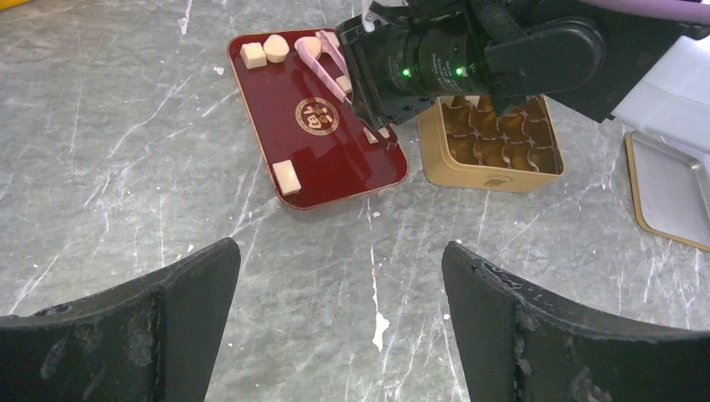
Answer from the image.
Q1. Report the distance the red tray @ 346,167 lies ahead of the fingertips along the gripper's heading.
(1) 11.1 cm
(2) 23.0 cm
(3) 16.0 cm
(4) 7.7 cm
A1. 2

